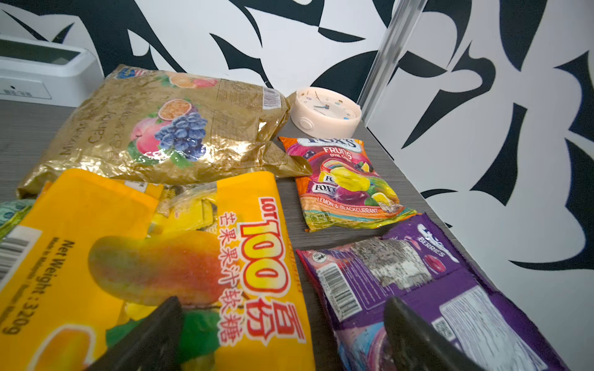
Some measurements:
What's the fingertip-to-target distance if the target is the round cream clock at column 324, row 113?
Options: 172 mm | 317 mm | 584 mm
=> 317 mm
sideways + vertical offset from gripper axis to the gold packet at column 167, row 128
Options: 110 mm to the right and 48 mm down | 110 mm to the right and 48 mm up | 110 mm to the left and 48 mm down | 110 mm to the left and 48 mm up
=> 110 mm to the left and 48 mm up
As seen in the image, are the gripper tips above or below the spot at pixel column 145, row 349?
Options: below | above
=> above
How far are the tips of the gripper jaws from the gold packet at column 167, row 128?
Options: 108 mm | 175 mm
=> 175 mm
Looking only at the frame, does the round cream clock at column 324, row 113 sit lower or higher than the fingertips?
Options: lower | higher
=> higher
